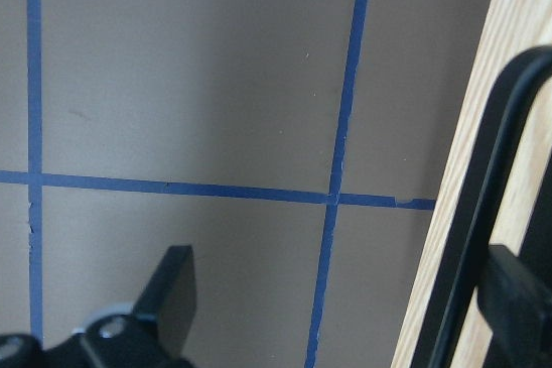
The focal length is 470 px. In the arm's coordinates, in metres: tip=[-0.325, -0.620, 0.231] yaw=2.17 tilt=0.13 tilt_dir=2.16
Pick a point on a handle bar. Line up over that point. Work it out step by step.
Handle bar: at (492, 180)
Going straight down, the gripper lands at: (284, 132)
Gap right in the image ≈ 0.040 m
Gap up in the image ≈ 0.032 m, after correcting for the viewing angle (in raw pixels, the point is below the landing spot)
Image right, in the arm's axes = (cos(yaw), sin(yaw)) = (cos(2.17), sin(2.17)) = (-0.564, 0.826)
Image up, in the arm's axes = (-sin(yaw), cos(yaw)) = (-0.826, -0.564)
Move = gap right · image right + gap up · image up = 0.040 · (-0.564, 0.826) + 0.032 · (-0.826, -0.564) = (-0.049, 0.015) m
Target = tip + move = (-0.325, -0.620) + (-0.049, 0.015) = (-0.374, -0.605) m
Length of the move = √((-0.049)² + 0.015²) = 0.051 m
Already lined up (within 0.02 m)? 0.051 ≥ 0.02, so no
